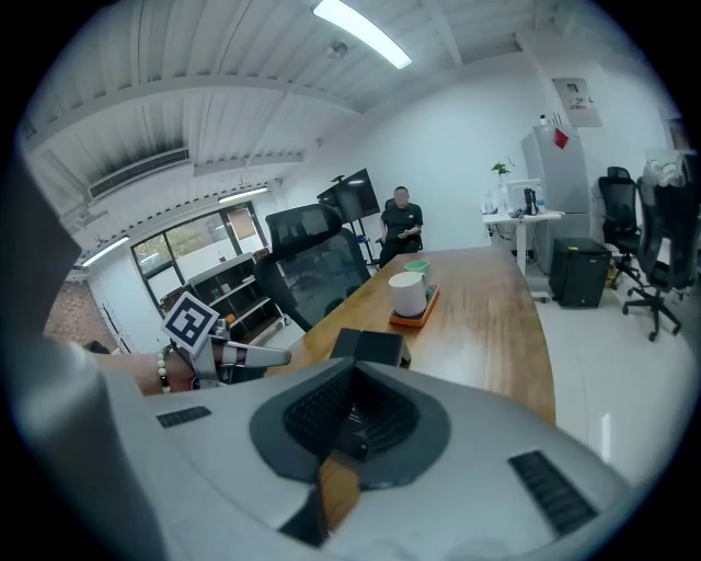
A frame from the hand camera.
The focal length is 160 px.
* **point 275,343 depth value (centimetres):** 173
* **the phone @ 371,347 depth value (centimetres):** 25
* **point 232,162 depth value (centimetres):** 217
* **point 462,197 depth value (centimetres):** 169
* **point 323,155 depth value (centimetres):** 270
